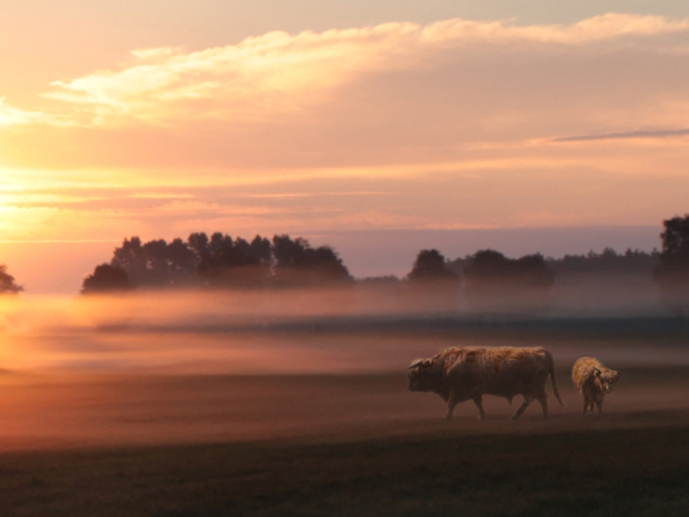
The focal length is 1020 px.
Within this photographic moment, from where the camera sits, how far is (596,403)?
39.6 m

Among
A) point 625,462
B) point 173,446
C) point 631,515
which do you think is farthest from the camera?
point 173,446

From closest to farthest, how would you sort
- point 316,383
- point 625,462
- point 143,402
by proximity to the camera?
1. point 625,462
2. point 143,402
3. point 316,383

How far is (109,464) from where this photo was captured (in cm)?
2715

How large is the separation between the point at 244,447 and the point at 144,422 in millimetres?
10956

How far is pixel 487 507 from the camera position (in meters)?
22.3

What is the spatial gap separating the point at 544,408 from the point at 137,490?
1959 centimetres

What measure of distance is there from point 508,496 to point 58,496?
10.2 m

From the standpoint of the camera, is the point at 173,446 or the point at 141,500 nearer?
the point at 141,500

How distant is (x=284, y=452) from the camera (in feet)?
96.1

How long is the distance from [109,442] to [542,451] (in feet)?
44.8

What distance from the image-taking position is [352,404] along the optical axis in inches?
1854

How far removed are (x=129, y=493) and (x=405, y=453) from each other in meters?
8.45

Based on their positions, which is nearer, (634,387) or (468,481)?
(468,481)

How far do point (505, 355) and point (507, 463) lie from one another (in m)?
12.9

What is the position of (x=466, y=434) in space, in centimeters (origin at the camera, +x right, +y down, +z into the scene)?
(378, 553, 3254)

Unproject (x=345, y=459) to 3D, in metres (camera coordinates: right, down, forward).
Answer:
(0.02, 5.43, 27.65)

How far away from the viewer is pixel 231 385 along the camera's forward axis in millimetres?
64166

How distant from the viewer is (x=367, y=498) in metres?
23.0

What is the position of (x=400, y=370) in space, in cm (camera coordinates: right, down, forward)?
(410, 828, 7592)

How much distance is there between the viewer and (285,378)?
6988cm

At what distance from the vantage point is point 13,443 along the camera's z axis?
32468mm

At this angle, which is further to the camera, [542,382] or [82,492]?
[542,382]
